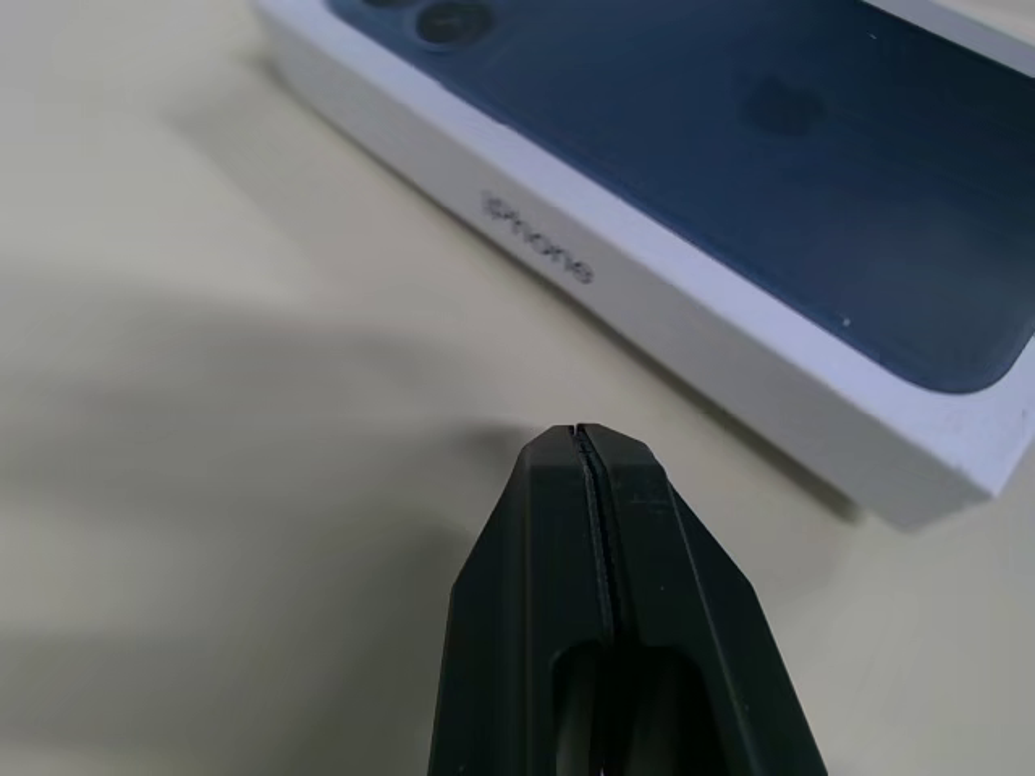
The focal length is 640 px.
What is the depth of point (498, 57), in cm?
12.2
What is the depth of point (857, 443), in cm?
9.5
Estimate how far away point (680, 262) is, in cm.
9.9
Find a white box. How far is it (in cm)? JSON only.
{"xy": [917, 453], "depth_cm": 8.9}
